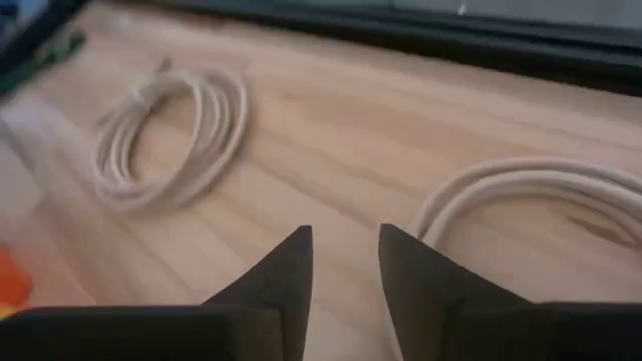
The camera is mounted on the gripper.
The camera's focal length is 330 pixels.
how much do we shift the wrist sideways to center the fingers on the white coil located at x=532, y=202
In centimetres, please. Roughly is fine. right by 10 centimetres
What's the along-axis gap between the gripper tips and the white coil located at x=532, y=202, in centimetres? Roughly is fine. about 6 centimetres
